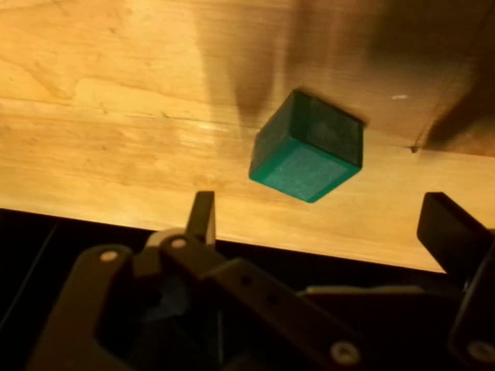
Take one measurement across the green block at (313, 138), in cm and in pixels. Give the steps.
Physical size ≈ 4.8 cm
Endpoints: (290, 196), (329, 102)
Apparent size = sqrt((329 - 290)^2 + (196 - 102)^2) = 102 px
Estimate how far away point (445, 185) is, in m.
0.21
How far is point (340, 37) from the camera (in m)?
0.14
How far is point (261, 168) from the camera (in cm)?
17.3
